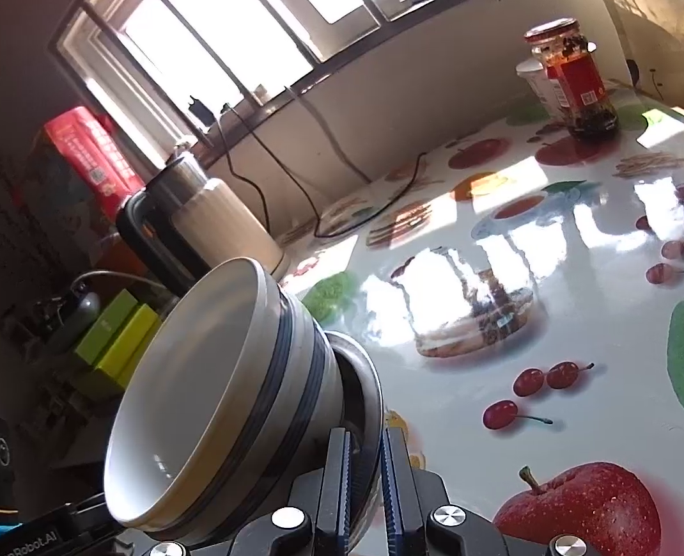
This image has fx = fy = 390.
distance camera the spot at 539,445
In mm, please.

approximately 166 mm

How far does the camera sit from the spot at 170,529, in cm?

approximately 9.1 cm

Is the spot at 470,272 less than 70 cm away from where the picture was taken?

yep

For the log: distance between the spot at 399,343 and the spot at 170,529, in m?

approximately 0.229 m

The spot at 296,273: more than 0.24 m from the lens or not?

yep

